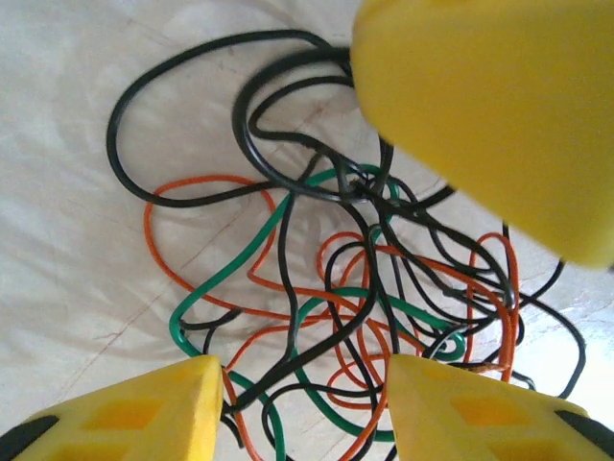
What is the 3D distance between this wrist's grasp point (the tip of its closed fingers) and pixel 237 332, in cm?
4.5

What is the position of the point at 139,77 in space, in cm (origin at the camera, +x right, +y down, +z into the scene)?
(-4.5, -4.3, 10.3)

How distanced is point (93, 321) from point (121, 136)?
57 millimetres

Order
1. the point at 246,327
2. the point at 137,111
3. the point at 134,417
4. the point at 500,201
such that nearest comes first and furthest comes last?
the point at 500,201
the point at 134,417
the point at 137,111
the point at 246,327

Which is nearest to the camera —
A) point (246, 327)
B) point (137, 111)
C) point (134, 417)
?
point (134, 417)

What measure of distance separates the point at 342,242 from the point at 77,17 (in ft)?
0.331

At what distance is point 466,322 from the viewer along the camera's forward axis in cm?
15.5

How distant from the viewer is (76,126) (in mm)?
102

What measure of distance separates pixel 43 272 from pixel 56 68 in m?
0.057

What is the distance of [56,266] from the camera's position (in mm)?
110

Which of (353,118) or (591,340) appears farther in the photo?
(591,340)

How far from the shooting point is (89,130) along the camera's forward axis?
103mm

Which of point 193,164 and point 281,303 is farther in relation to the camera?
point 281,303

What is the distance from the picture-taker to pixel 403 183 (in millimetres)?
133

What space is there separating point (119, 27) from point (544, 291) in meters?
0.193

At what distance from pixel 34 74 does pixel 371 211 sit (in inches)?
4.21

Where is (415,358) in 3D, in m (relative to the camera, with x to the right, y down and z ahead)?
(0.026, 0.029, 0.085)

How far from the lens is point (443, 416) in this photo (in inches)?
2.44

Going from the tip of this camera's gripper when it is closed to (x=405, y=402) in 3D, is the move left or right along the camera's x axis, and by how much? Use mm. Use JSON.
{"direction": "right", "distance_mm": 21}

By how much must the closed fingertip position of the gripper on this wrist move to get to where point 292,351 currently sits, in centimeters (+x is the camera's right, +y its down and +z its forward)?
(-0.4, 0.6, 3.6)

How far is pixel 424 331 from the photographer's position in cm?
15.2

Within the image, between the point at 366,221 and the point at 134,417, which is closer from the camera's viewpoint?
the point at 134,417

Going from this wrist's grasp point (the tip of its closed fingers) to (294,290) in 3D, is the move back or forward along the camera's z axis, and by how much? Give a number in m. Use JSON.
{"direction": "forward", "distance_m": 0.038}

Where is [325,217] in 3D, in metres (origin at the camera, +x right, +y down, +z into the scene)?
(0.008, -0.005, 0.130)

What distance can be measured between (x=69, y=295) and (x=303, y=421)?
9.8cm

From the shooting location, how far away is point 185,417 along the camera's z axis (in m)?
0.066

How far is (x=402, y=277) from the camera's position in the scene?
0.146 m
